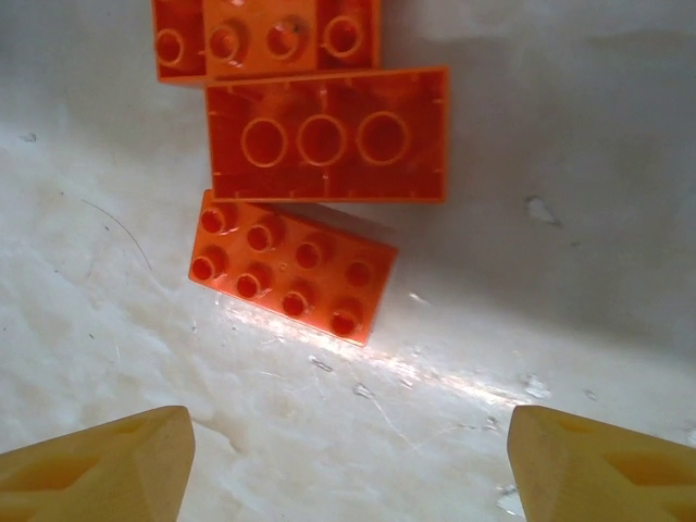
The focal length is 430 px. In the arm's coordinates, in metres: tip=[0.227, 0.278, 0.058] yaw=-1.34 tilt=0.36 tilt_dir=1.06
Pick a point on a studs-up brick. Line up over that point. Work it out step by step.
Studs-up brick: pixel (300, 269)
Going straight down, the gripper lands at: (390, 342)
Gap right in the picture ≈ -0.025 m
Gap up in the picture ≈ 0.026 m
Picture right, in the arm's axes = (cos(yaw), sin(yaw)) = (cos(-1.34), sin(-1.34)) = (0.229, -0.973)
Picture up, in the arm's axes = (-sin(yaw), cos(yaw)) = (0.973, 0.229)
Move = gap right · picture right + gap up · picture up = -0.025 · (0.229, -0.973) + 0.026 · (0.973, 0.229) = (0.020, 0.030) m
New position = tip + move = (0.227, 0.278) + (0.020, 0.030) = (0.247, 0.308) m
Length of the move = √(0.020² + 0.030²) = 0.036 m
Already lined up (within 0.02 m)? 0.036 ≥ 0.02, so no
